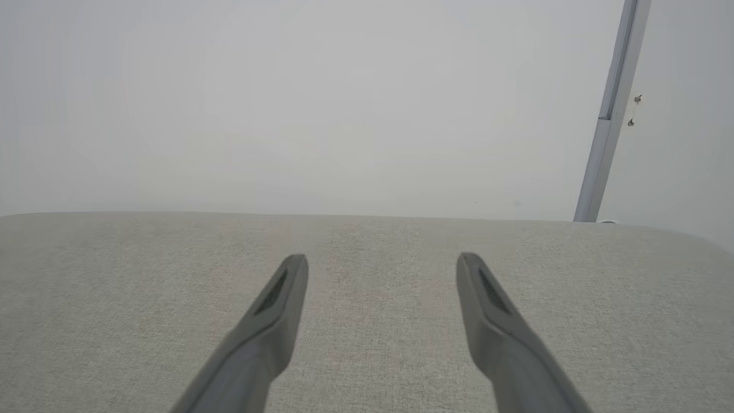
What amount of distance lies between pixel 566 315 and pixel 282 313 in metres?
0.274

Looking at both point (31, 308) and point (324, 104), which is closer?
point (31, 308)

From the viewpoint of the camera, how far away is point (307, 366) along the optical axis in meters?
0.254

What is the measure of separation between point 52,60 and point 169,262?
1.567 ft

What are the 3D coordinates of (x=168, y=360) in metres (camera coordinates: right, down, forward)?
(-0.142, 0.110, 0.264)

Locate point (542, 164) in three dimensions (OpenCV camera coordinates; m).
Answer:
(0.283, -0.066, 0.586)

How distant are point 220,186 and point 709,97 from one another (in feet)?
2.703

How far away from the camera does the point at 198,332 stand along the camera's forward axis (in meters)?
0.286

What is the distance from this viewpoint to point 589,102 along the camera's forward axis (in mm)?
539

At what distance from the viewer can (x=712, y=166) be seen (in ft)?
1.976

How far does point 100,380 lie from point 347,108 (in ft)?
1.484

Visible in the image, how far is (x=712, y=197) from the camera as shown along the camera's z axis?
2.051 ft

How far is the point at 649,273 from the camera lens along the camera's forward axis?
342 mm

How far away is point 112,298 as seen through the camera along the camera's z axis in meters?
0.329

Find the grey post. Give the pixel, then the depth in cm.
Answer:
(613, 83), 55.4 cm

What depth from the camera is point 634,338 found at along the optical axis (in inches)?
10.48

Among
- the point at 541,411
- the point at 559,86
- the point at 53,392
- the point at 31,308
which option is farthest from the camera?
the point at 559,86

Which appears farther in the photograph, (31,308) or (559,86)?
(559,86)
